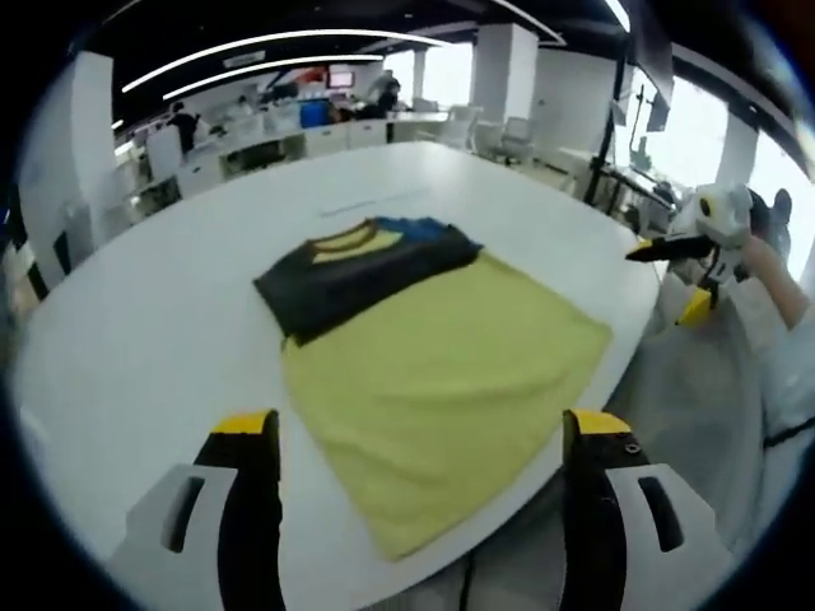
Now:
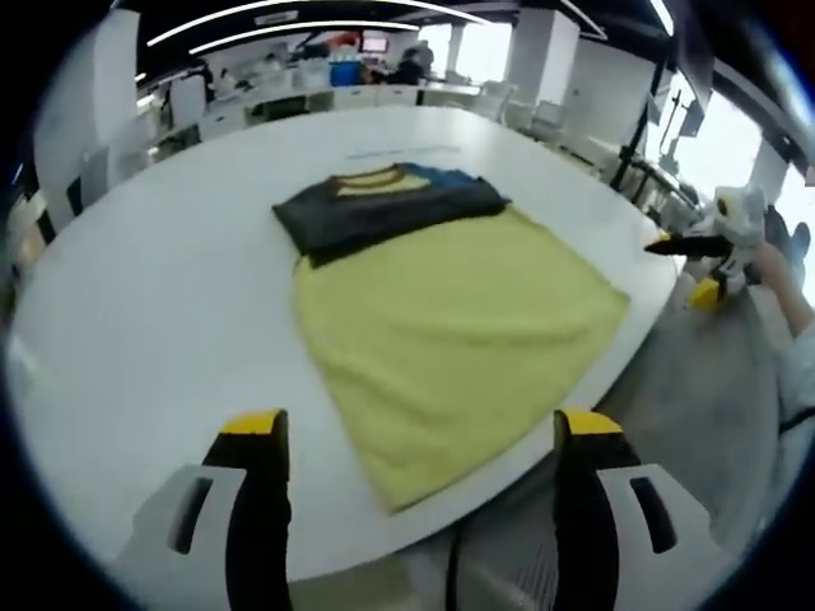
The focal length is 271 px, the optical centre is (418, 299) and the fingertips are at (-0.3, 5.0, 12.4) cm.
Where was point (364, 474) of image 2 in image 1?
[366, 530]
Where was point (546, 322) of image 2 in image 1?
[526, 373]
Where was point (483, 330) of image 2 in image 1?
[465, 391]
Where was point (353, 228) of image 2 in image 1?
[333, 299]
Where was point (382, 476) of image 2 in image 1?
[383, 531]
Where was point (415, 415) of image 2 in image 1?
[410, 479]
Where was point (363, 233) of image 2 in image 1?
[343, 304]
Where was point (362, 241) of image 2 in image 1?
[343, 313]
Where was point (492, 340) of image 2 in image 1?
[476, 398]
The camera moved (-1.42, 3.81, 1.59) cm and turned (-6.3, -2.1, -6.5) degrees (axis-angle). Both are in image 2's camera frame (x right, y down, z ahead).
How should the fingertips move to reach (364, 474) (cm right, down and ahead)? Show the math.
In image 1: (366, 530)
Lens distortion: too large to triangulate
Depth ~ 15.1 cm
Right of the camera ~ -3.6 cm
Down from the camera ~ 11.7 cm
From the fingertips = (right, down, depth) - fingertips = (-3.6, 11.7, 15.1) - (-0.3, 5.0, 12.4) = (-3.3, 6.7, 2.7) cm
Would closing now pinch that exact spot? no
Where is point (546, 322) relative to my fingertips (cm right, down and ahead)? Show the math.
In image 1: (526, 373)
Lens distortion: too large to triangulate
Depth ~ 25.5 cm
Right of the camera ~ 13.2 cm
Down from the camera ~ 2.4 cm
From the fingertips = (right, down, depth) - fingertips = (13.2, 2.4, 25.5) - (-0.3, 5.0, 12.4) = (13.5, -2.6, 13.1) cm
Would closing now pinch that exact spot? no
